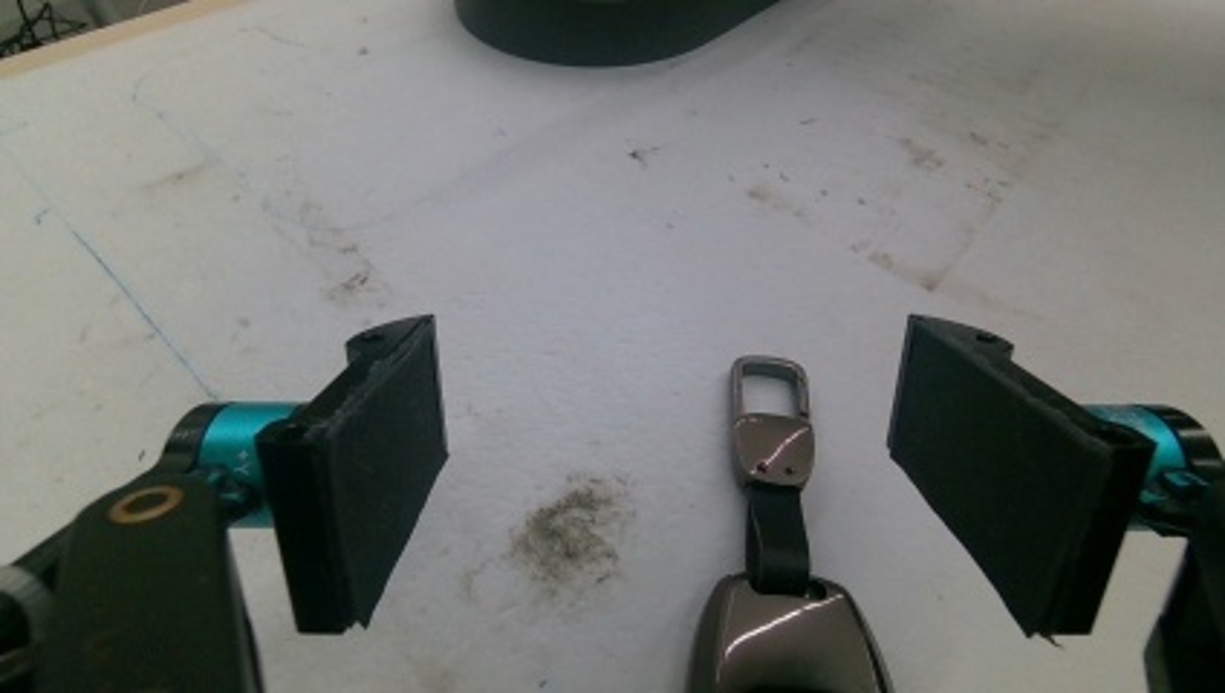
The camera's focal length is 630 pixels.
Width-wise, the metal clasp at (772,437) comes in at 1.9 cm.
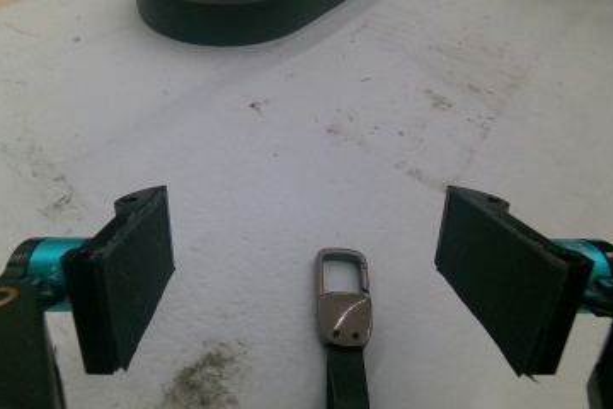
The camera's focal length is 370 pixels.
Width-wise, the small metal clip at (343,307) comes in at 2.0 cm.
